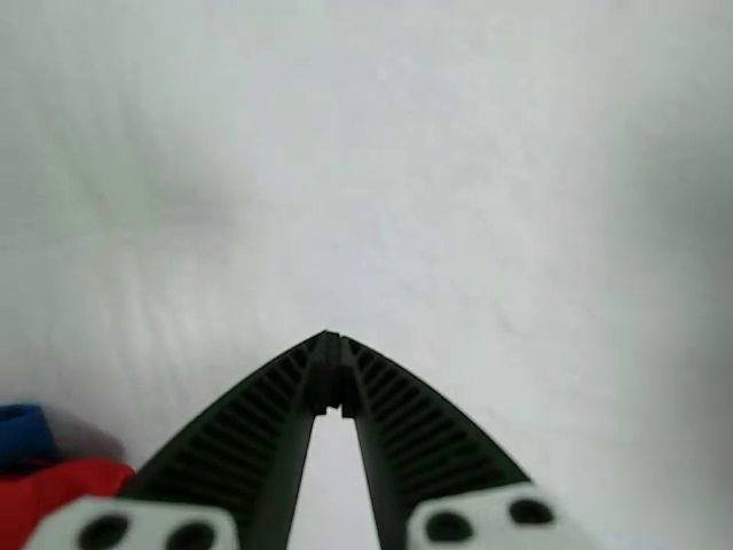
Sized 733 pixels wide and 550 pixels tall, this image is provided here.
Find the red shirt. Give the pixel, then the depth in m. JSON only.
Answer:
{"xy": [57, 487], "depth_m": 0.176}

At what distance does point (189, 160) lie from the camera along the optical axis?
16.1 cm

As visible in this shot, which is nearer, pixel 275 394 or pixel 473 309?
pixel 275 394

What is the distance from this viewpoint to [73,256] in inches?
6.75

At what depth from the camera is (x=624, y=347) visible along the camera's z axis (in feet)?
0.584

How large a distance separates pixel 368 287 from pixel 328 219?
26 mm

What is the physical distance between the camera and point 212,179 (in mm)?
162

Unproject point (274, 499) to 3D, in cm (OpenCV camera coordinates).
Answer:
(-1.5, 3.7, 8.6)

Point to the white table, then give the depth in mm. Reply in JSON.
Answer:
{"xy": [458, 172], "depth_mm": 160}

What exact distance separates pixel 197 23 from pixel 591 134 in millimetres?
120

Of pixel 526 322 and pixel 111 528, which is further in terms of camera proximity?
pixel 526 322

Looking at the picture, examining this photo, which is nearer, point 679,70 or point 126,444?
point 679,70

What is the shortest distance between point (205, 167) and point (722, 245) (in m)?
0.165

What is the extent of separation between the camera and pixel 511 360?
181 millimetres

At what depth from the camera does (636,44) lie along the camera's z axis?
148mm

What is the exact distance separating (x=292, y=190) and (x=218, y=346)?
62mm

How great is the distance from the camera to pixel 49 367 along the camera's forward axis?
18.5 cm

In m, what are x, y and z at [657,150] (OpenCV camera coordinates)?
(0.088, -0.038, 0.157)

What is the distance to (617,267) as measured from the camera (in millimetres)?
169
